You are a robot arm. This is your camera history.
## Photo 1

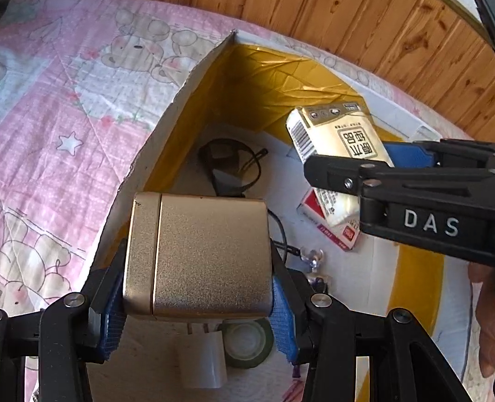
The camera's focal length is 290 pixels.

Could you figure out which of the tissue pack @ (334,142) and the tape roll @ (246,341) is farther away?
tape roll
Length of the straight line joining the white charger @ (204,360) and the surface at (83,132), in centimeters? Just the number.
23.9
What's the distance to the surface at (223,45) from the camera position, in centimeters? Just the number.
19.2
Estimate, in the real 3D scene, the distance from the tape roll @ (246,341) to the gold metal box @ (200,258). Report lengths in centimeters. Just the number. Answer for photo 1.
14.9
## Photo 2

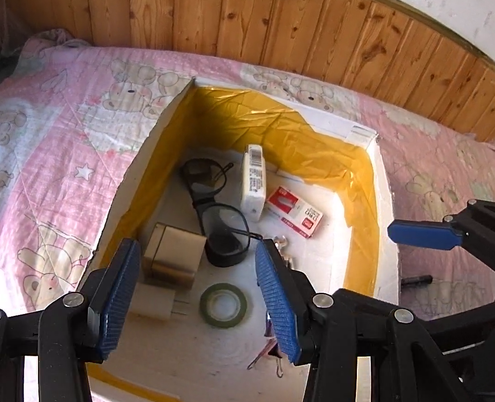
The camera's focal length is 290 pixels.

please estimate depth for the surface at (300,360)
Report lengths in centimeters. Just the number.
7.1
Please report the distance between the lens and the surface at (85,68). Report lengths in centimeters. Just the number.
42.4
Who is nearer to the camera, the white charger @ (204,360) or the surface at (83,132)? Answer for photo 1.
white charger @ (204,360)
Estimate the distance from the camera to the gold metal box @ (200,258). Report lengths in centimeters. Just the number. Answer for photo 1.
9.5
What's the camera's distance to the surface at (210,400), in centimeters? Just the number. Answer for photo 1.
18.2
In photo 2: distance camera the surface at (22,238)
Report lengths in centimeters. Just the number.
25.7
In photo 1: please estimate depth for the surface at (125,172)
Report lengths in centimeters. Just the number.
24.3
